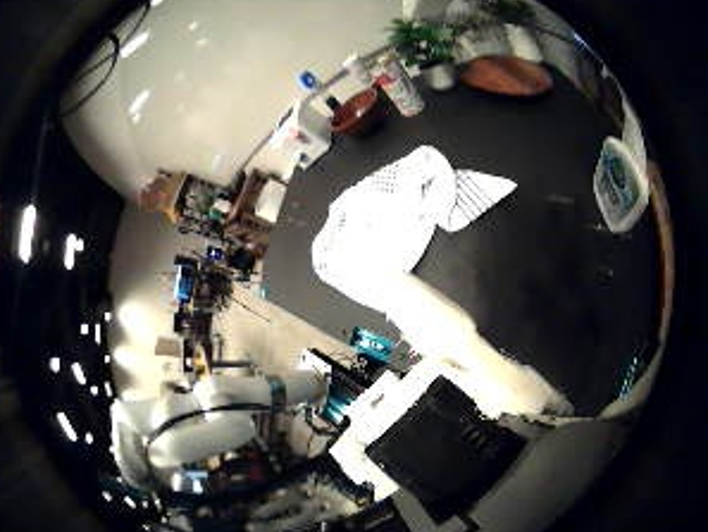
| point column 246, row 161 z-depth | 119 centimeters |
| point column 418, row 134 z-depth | 38 centimeters |
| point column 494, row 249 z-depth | 24 centimeters |
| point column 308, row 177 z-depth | 67 centimeters |
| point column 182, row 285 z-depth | 309 centimeters |
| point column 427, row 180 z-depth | 27 centimeters |
